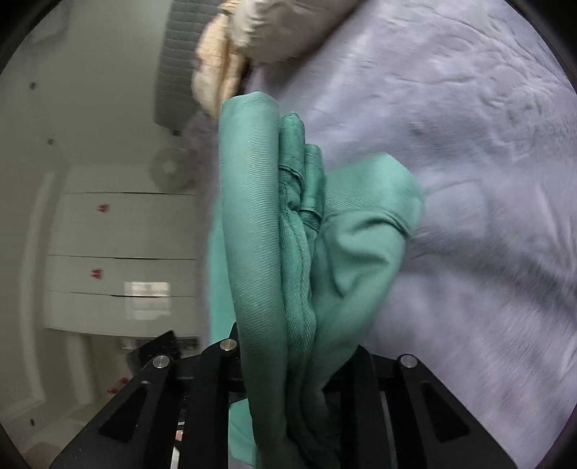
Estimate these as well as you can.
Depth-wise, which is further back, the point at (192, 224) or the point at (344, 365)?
the point at (192, 224)
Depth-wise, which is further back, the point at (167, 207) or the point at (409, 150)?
the point at (167, 207)
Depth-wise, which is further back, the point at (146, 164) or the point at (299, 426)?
the point at (146, 164)
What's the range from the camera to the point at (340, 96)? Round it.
around 14cm
